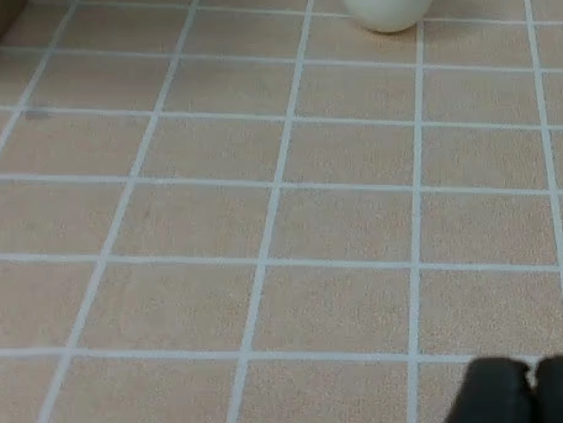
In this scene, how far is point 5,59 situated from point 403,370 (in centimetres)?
22.0

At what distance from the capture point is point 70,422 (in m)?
0.32

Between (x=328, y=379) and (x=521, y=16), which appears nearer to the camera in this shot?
(x=328, y=379)

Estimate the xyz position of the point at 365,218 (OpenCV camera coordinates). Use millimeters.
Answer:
(28, 3, 377)

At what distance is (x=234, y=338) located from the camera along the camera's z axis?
0.34m

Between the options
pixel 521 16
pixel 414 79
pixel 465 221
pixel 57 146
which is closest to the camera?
pixel 465 221

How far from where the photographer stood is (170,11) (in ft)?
1.60

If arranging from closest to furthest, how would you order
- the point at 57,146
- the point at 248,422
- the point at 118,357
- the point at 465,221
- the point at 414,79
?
the point at 248,422
the point at 118,357
the point at 465,221
the point at 57,146
the point at 414,79

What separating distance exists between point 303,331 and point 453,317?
45 millimetres

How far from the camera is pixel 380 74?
17.51 inches

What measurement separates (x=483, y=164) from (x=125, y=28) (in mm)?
167

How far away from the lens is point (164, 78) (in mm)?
447

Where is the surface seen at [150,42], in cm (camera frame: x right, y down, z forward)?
(-5.2, -6.8, 46.7)

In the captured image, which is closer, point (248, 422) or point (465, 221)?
point (248, 422)

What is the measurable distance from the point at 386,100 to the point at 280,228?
0.274 ft

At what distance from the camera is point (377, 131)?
41.6 centimetres

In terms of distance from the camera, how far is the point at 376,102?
0.43 meters

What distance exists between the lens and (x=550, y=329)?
0.33 m

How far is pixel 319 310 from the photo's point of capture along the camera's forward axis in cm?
34.5

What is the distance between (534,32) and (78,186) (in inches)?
7.87

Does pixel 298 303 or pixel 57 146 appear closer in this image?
pixel 298 303

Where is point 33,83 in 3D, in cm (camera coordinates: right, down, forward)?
(-9.1, -4.9, 44.6)

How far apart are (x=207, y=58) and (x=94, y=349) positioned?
0.16 m
